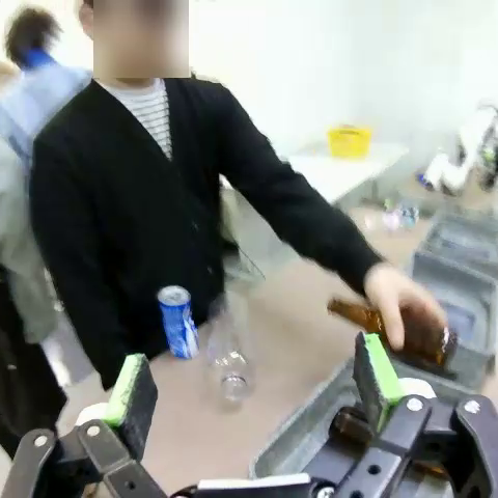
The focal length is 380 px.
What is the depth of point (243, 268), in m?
2.620
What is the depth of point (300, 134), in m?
2.610
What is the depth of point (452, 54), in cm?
245.9
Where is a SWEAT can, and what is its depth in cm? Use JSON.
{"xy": [181, 329], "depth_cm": 64.5}
